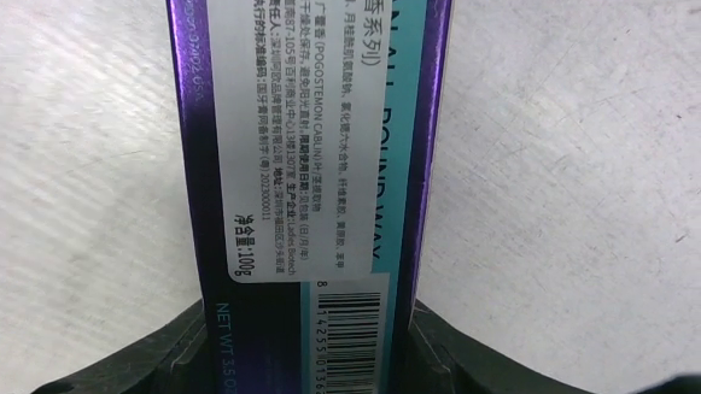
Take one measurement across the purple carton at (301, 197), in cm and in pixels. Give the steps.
Real span ≈ 4.7 cm
Opposite edges: (190, 197), (426, 197)
Apparent span = 426 − 190 = 236 px
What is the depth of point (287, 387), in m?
0.11
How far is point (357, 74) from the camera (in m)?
0.08
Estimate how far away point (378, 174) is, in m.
0.09
